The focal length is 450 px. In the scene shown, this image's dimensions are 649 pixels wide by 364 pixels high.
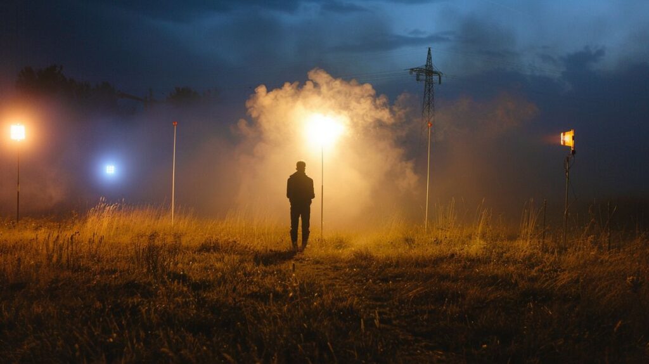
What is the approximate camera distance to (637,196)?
71.8 feet

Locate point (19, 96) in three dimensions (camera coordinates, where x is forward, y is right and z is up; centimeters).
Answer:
(3247, -2216, 620)

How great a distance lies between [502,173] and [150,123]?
24079 mm

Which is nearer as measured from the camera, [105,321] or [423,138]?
[105,321]

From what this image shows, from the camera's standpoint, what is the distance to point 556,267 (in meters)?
7.18

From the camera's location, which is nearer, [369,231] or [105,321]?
[105,321]

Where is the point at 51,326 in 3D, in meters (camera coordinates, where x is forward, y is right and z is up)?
(4.65, -2.85, -1.51)

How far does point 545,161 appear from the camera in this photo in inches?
1146

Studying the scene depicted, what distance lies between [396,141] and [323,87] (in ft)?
19.1

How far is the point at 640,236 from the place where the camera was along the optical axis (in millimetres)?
9148

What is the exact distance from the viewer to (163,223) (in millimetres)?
12000

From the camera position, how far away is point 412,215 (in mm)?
17156

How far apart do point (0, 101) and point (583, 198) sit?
1411 inches

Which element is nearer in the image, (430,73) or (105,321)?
(105,321)

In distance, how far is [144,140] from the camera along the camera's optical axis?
100 feet

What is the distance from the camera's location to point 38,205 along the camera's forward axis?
18.8 m

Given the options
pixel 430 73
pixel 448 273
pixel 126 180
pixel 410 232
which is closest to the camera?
pixel 448 273

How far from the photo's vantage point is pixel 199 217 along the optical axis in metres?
16.1

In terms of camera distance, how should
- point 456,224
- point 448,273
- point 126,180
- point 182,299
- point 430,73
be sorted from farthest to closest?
1. point 126,180
2. point 430,73
3. point 456,224
4. point 448,273
5. point 182,299

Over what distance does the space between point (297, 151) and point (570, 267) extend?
425 inches

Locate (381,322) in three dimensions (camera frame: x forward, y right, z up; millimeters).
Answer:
(5008, 637, -1576)

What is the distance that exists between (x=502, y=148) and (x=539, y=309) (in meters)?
25.5

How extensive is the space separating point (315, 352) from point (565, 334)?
2.58 m
